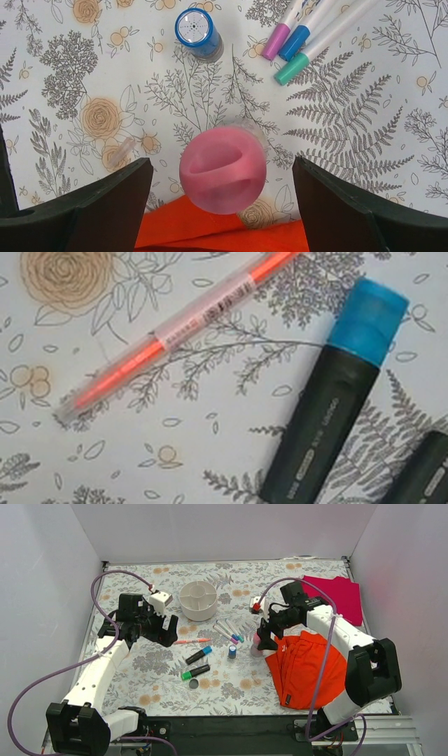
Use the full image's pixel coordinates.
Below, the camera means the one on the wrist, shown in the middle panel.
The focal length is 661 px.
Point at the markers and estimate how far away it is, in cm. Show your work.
Location: (331, 399)
Edge pixels: (305, 385), (360, 410)
Apparent span = √((360 − 305)² + (410 − 385)²) = 60 px
True span ≈ 2.6 cm
Distance = focal length × true span / apparent span = 661 × 2.6 / 60 = 28.6 cm
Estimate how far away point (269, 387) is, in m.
0.30
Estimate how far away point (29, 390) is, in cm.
28.8
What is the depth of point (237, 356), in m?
0.29
